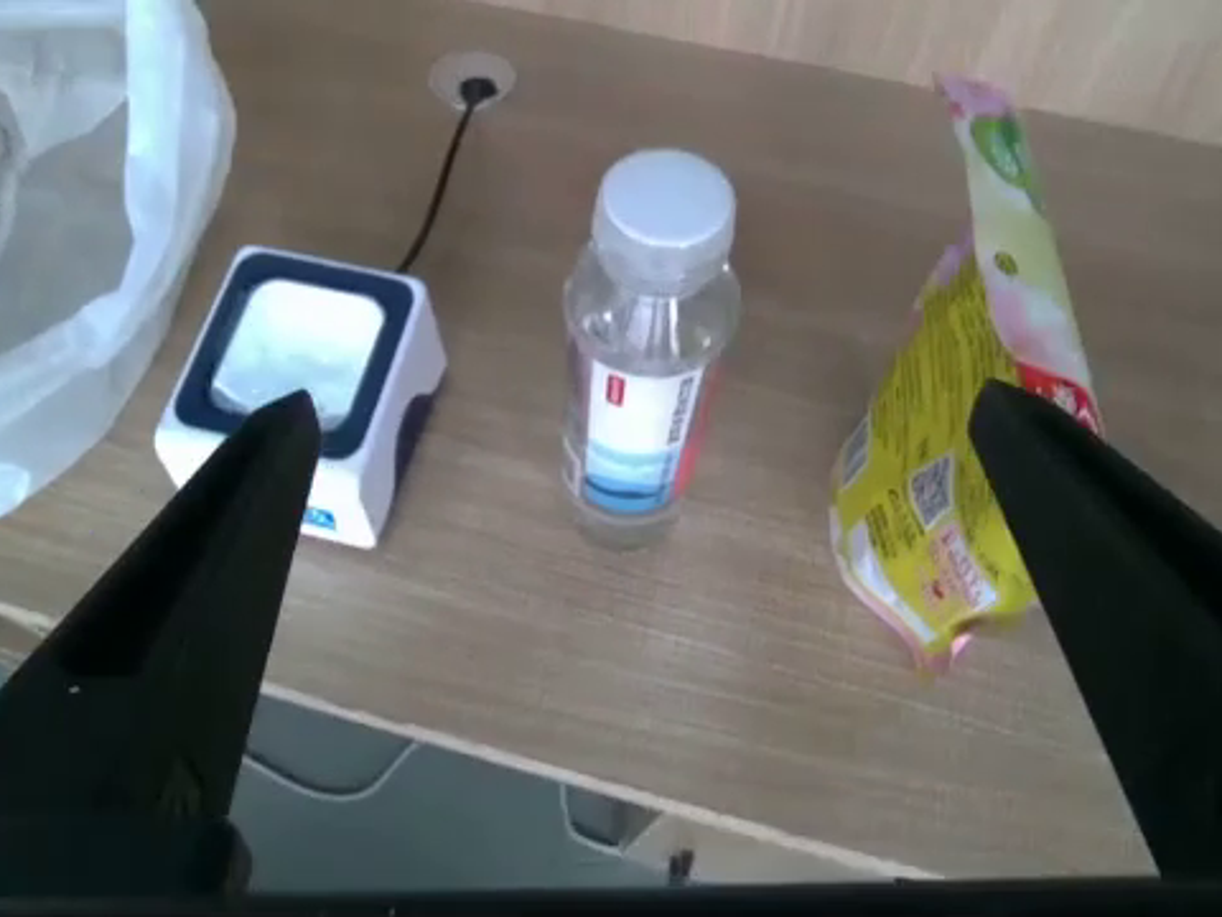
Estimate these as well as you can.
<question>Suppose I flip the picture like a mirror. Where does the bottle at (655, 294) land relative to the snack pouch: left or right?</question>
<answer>Right</answer>
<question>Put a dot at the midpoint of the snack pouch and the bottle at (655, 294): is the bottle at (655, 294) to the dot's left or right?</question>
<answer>Left</answer>
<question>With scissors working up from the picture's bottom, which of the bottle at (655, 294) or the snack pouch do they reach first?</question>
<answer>The snack pouch</answer>
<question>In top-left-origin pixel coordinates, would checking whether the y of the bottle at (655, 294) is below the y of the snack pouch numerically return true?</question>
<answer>Yes</answer>
